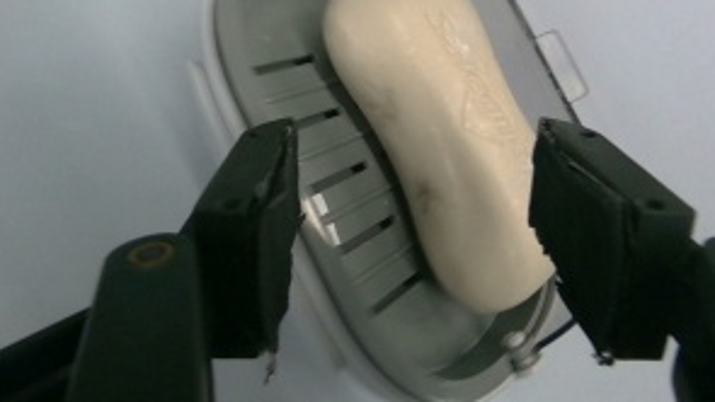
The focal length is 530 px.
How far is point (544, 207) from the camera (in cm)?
9.3
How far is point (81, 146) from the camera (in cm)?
16.1
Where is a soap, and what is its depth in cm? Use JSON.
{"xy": [410, 52], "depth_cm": 14.3}
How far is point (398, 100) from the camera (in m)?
0.14
